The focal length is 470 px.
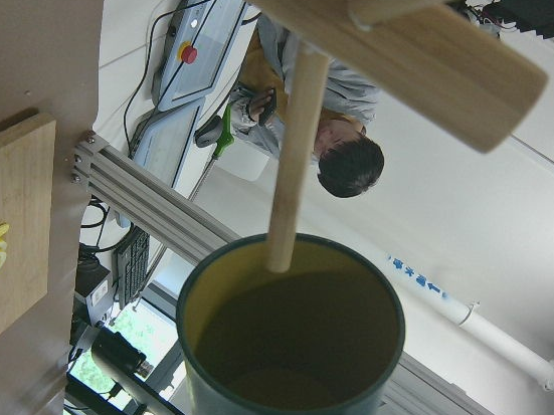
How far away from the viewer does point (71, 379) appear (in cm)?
119.9

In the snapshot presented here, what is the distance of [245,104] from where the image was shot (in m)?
1.619

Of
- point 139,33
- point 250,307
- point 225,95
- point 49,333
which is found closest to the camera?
point 250,307

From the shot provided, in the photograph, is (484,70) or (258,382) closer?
(484,70)

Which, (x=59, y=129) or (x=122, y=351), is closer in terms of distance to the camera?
(x=59, y=129)

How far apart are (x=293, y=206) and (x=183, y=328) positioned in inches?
2.20

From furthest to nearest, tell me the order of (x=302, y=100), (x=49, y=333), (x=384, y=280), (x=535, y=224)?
1. (x=535, y=224)
2. (x=49, y=333)
3. (x=384, y=280)
4. (x=302, y=100)

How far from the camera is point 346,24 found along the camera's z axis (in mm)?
117

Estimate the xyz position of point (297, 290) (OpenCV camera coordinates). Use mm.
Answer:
(8, 34, 192)

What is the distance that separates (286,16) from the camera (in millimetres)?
125

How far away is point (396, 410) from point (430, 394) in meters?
0.048

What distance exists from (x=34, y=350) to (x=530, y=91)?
88.4cm

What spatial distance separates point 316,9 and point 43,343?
87.1 cm

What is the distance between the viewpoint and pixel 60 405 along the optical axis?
4.032 feet

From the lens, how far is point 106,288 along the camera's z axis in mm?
1100

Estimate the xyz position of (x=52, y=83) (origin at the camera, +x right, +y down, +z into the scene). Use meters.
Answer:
(-0.206, -0.113, 0.426)

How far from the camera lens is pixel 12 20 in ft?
1.129

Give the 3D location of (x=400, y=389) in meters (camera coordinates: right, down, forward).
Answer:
(0.134, 0.198, 0.506)

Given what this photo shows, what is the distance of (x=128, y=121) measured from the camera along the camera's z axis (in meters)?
0.839

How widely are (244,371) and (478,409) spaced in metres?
0.393

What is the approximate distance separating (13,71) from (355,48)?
35.3cm

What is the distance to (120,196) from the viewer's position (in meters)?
0.527

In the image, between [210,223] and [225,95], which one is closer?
[210,223]
